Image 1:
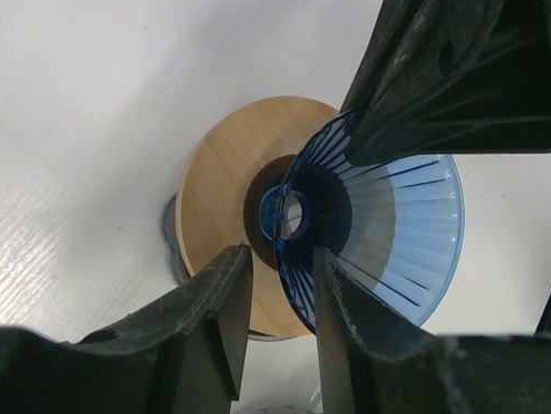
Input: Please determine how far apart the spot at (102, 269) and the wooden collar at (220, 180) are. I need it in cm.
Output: I'd say 11.4 centimeters.
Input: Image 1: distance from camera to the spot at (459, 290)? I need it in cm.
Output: Maybe 38.3 centimeters.
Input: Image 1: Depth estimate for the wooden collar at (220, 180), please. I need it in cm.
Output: About 19.9 centimeters from the camera.
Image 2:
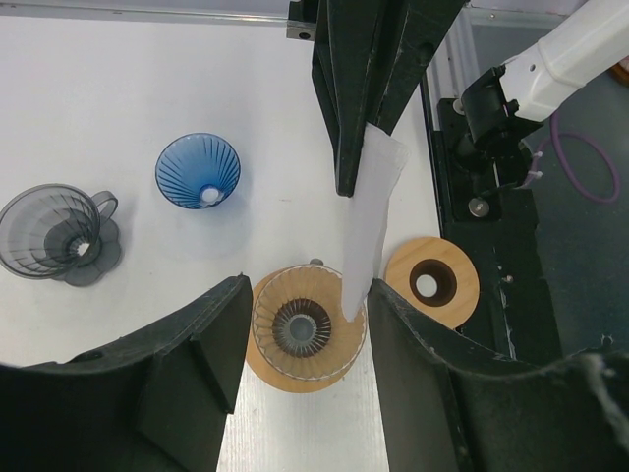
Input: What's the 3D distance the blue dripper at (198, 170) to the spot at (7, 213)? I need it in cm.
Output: About 20.4 centimeters, straight-line.
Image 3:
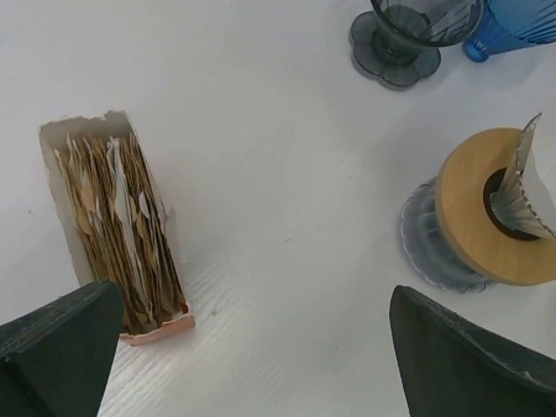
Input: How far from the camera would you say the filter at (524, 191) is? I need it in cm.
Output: Roughly 28.7 centimeters.
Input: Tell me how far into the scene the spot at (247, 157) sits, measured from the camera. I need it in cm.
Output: Around 44.8 centimeters.
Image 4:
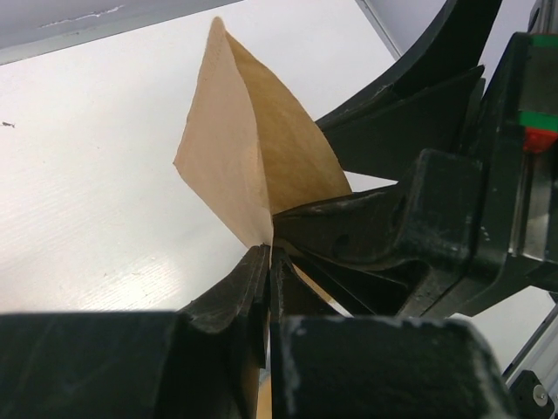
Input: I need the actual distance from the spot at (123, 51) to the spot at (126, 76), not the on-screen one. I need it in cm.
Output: I get 3.7 centimeters.
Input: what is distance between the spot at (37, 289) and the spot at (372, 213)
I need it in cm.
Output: roughly 38.2 centimeters
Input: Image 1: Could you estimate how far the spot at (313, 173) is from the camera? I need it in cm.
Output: 18.6 centimeters, roughly.
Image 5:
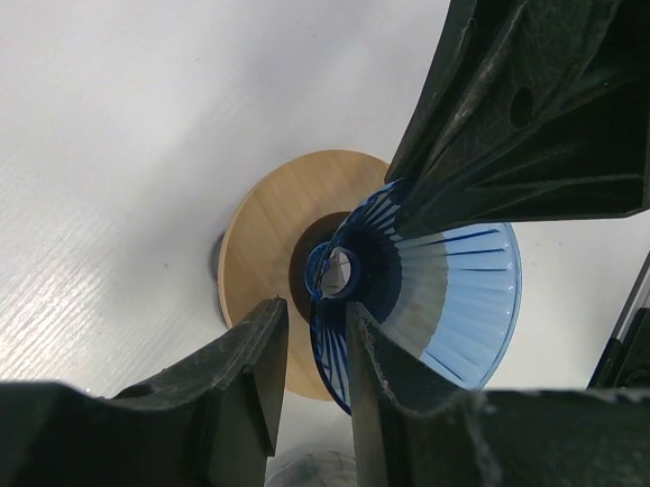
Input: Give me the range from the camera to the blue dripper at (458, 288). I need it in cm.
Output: Looks like 18.9 centimeters.
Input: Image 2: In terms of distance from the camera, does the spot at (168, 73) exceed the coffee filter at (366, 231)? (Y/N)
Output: Y
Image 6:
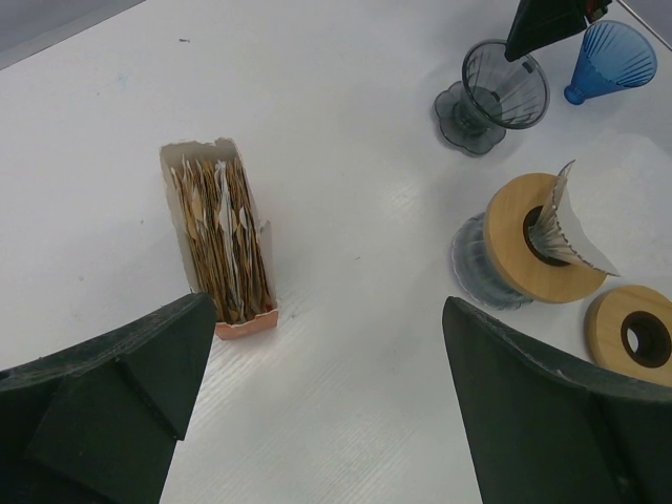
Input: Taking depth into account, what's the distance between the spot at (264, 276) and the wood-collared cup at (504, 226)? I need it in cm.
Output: approx 20.9 centimeters
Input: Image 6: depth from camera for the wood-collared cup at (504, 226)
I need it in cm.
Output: I'd estimate 35.4 centimeters.
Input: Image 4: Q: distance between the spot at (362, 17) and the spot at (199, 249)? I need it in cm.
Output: Straight line: 49.8 centimeters.
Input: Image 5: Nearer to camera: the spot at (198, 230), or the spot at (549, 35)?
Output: The spot at (549, 35), by the look of it.
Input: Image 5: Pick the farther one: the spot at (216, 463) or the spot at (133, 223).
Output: The spot at (133, 223) is farther.
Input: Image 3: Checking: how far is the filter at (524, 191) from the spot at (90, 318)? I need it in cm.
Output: Close to 25.7 centimeters.
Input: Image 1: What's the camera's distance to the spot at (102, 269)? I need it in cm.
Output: About 26.4 centimeters.
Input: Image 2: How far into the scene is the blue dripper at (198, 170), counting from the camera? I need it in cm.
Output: The camera is 48.2 centimeters from the blue dripper at (198, 170).
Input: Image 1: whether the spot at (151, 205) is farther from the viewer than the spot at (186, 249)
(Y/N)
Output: Y
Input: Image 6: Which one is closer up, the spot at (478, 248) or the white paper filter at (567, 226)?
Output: The white paper filter at (567, 226), I think.
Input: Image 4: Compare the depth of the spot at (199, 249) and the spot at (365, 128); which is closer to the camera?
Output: It's the spot at (365, 128).
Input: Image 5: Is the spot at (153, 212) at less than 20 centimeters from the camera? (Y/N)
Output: N
